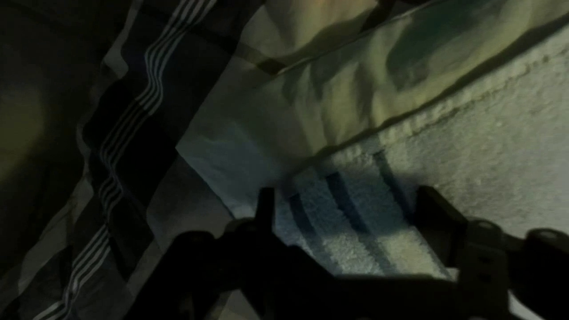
Out of the spot at column 87, row 284 and the spot at column 403, row 90, the one further from the camera is the spot at column 87, row 284.
Judging by eye, the spot at column 361, row 250 is 15.4 centimeters from the camera.
The distance from the camera to the spot at column 349, row 267 is 15.6 centimeters.
The direct distance between the spot at column 50, row 17 and the spot at column 47, row 120 works out to 21.3 centimeters.
The spot at column 50, row 17 is at a depth of 61.5 centimeters.
From the viewpoint of this photo, the spot at column 47, row 120 is 69.9 centimeters away.
In this image, the depth of the spot at column 8, row 146 is roughly 69.4 centimeters.
The estimated distance from the spot at column 349, row 267 to the spot at column 361, row 250 is 1.1 centimeters.
